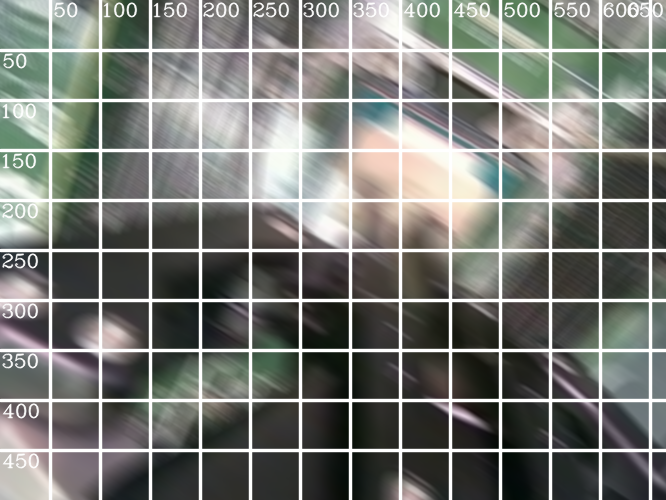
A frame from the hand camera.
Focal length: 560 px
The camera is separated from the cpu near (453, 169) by 15.0 cm.
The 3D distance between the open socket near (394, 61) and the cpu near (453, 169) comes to 3.3 cm.
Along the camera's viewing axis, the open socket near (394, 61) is 13.8 cm out.
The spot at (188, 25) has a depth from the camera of 14.1 cm.
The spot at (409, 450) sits 6.8 cm from the camera.
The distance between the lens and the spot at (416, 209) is 16.3 cm.
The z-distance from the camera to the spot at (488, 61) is 14.2 cm.
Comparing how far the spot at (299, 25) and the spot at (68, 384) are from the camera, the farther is the spot at (299, 25).
